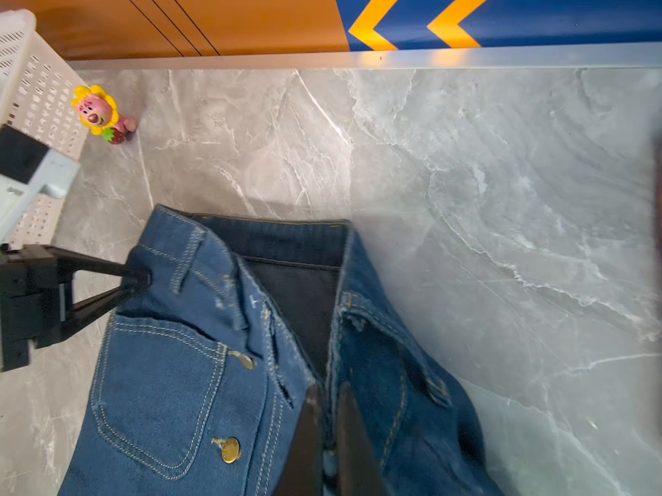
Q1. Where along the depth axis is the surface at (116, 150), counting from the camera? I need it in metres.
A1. approximately 0.393 m

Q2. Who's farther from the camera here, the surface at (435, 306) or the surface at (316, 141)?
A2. the surface at (316, 141)

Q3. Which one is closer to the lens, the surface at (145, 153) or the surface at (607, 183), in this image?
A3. the surface at (607, 183)

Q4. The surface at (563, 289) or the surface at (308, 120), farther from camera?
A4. the surface at (308, 120)

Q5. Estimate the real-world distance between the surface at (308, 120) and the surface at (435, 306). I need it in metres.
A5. approximately 0.216 m

